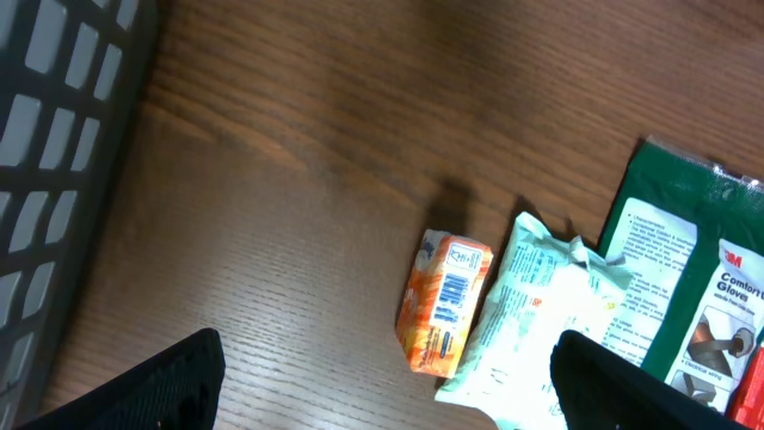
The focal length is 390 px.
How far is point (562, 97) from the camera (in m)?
0.262
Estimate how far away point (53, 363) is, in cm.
23.3
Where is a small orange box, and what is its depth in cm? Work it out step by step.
Location: (451, 263)
Edges: (418, 372), (460, 237)
Apparent size = sqrt((460 - 418)^2 + (372 - 237)^2) = 141 px
Physical size ≈ 7.5 cm
Depth = focal length * physical size / apparent size = 390 * 7.5 / 141 = 20.7 cm
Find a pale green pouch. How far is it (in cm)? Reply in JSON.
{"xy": [558, 292], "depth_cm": 23.4}
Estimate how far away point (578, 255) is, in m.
0.240
